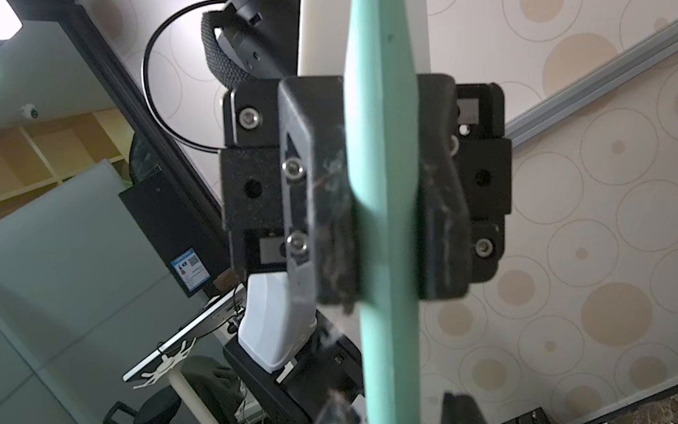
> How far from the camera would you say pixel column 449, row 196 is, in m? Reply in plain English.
The range from the camera to pixel column 449, row 196 is 0.08 metres.
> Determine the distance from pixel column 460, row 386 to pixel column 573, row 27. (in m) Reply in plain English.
Going straight from pixel column 460, row 386 to pixel column 573, row 27 covers 0.57 metres.
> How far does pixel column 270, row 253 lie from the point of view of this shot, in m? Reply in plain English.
From where the picture was taken, pixel column 270, row 253 is about 0.17 metres away.
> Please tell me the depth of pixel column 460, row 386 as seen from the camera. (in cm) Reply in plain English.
From the viewpoint of this photo, pixel column 460, row 386 is 76 centimetres away.
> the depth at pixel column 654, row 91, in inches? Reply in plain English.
From the lens, pixel column 654, row 91 is about 21 inches away.
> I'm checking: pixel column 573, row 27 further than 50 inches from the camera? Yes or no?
No
